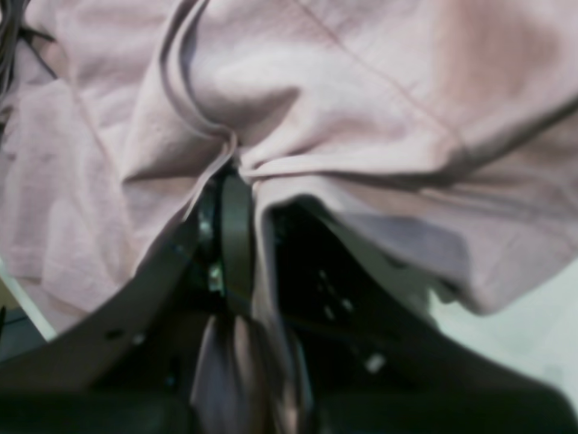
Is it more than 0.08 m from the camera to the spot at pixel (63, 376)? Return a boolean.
False
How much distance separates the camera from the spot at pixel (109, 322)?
Roughly 5.8 cm.
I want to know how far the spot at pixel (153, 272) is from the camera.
Roughly 7.4 cm.
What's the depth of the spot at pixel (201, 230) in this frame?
Roughly 8.6 cm.
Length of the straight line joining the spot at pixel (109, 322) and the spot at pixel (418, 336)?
Roughly 5.5 cm.
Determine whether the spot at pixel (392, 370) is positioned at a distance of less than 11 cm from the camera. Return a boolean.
True
